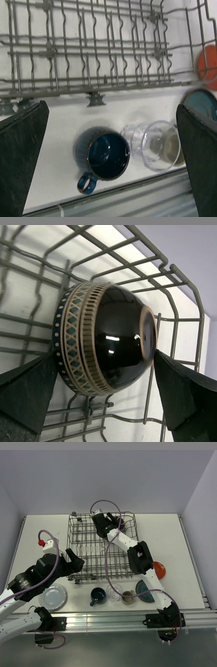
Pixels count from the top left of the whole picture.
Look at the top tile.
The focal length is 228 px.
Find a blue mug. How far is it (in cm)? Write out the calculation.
Location: (104, 155)
Endpoints: (76, 161), (129, 157)
Size in the image = √((129 - 76)² + (161 - 157)²) = 53 px
Real size ≈ 8.7 cm
Depth = focal length × real size / size in the image = 228 × 8.7 / 53 = 37.4 cm
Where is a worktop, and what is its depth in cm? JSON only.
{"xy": [58, 122], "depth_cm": 38.1}
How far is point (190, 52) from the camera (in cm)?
55.7
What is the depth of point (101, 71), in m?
0.43
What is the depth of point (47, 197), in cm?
36.0
